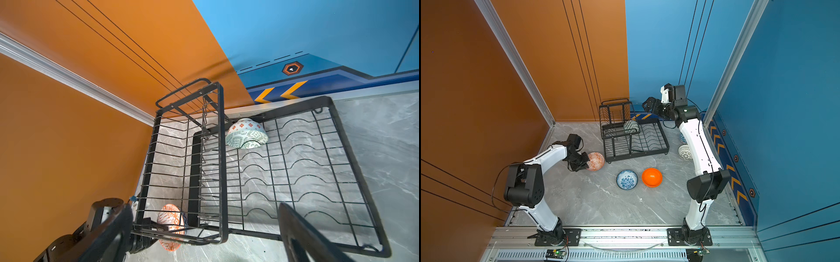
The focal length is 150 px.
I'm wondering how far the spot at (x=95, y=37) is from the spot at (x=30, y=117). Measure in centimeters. About 39 centimetres
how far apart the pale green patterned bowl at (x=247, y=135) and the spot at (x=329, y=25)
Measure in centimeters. About 26 centimetres
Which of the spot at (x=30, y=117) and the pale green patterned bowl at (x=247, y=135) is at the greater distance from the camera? The spot at (x=30, y=117)
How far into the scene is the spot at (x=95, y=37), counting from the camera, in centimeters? About 41 centimetres
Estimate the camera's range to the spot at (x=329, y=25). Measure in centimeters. About 27 centimetres
